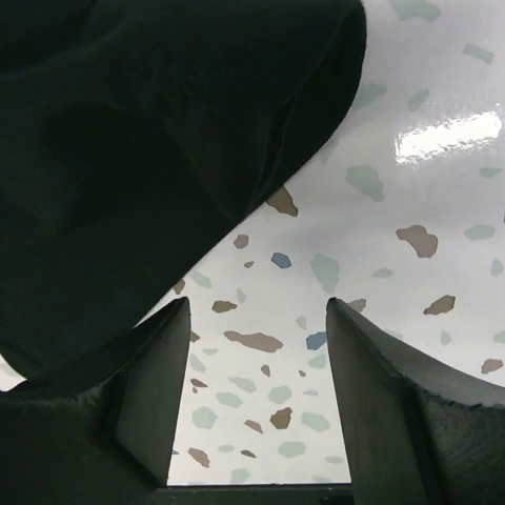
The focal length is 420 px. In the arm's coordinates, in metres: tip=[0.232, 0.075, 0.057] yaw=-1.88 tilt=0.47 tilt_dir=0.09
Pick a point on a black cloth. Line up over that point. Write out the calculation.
Black cloth: at (99, 137)
Spot straight below the gripper: (278, 252)
Gap right in the image ≈ -0.077 m
Gap up in the image ≈ 0.051 m
Image right, in the arm's axes = (cos(yaw), sin(yaw)) = (cos(-1.88), sin(-1.88)) = (-0.304, -0.953)
Image up, in the arm's axes = (-sin(yaw), cos(yaw)) = (0.953, -0.304)
Move = gap right * image right + gap up * image up = -0.077 * (-0.304, -0.953) + 0.051 * (0.953, -0.304) = (0.072, 0.058) m
New position = tip + move = (0.232, 0.075) + (0.072, 0.058) = (0.304, 0.133) m
Distance to move = sqrt(0.072^2 + 0.058^2) = 0.092 m
Lined up before the move (within 0.02 m)? 0.092 >= 0.02, so no
